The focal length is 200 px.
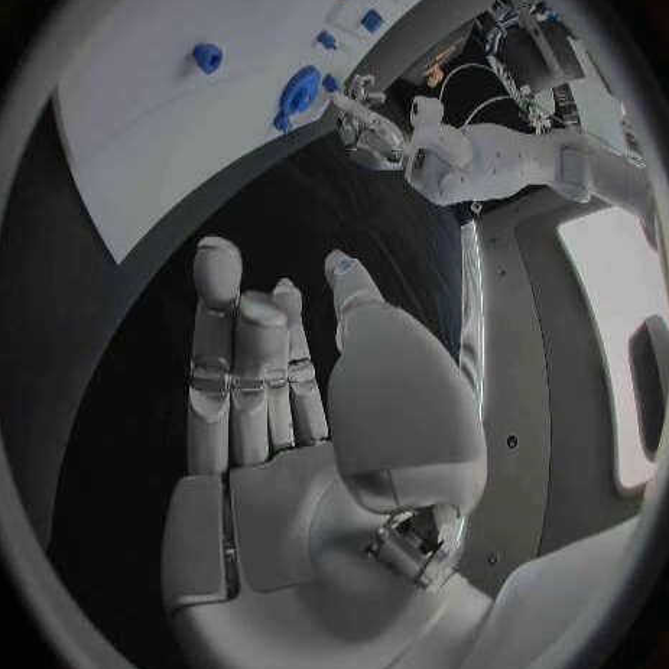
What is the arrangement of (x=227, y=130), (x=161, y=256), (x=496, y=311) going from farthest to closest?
(x=496, y=311)
(x=161, y=256)
(x=227, y=130)

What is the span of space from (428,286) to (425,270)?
105mm

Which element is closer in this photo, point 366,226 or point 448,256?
point 366,226

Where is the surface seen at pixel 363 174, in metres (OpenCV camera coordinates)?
(0.187, -0.803, 1.043)

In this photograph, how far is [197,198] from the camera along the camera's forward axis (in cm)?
21.0

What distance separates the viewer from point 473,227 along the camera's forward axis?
2.298 metres

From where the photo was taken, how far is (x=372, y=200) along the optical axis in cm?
106.1

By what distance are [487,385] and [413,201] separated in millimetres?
1406

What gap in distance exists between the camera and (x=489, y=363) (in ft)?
4.511

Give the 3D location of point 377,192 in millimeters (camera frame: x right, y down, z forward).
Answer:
(288, -739, 1115)

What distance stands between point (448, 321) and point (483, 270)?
2.973 feet

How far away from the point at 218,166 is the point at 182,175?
0.192 feet

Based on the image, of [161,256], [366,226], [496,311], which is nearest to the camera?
[161,256]

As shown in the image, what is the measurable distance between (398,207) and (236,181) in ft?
4.268

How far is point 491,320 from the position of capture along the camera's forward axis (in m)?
1.518

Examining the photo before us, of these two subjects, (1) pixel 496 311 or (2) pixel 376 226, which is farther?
(1) pixel 496 311

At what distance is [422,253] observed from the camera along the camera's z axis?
1.412 metres

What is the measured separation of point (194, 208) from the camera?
215mm

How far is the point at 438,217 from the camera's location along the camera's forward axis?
183.2cm

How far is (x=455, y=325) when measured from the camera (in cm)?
173.3

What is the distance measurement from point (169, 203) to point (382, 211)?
1.203m

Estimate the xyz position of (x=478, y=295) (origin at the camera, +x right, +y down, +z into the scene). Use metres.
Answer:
(1.607, -0.337, 1.786)

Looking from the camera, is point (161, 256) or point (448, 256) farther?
point (448, 256)
